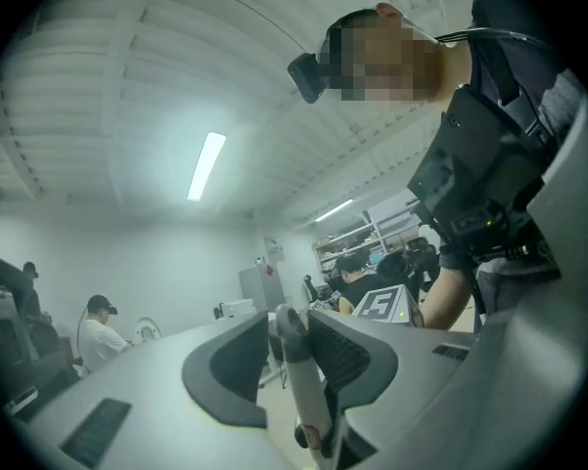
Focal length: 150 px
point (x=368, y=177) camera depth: 3.36 m
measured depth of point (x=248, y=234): 3.20 m
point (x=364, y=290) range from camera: 0.94 m
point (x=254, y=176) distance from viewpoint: 2.38 m
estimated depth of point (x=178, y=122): 1.09 m
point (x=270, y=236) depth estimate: 3.43 m
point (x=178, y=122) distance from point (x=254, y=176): 1.42 m
